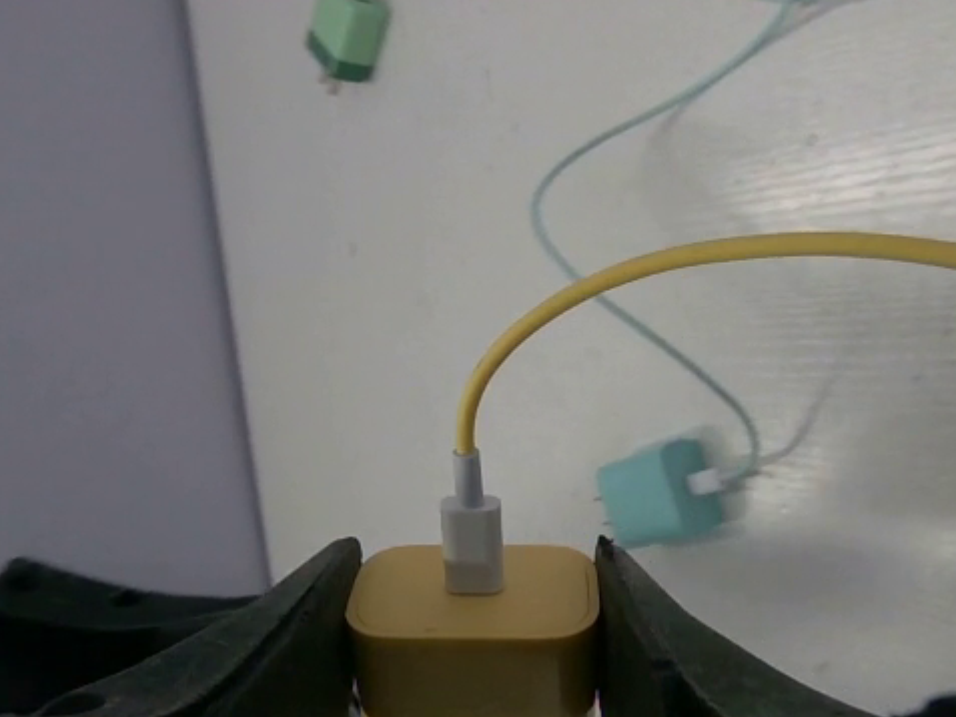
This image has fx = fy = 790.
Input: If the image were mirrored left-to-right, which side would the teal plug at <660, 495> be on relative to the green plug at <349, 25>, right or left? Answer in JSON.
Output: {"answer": "left"}
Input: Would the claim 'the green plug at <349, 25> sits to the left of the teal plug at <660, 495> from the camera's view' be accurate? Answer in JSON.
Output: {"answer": "yes"}
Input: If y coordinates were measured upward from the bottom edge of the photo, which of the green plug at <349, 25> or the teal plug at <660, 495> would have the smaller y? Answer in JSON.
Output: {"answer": "the teal plug"}
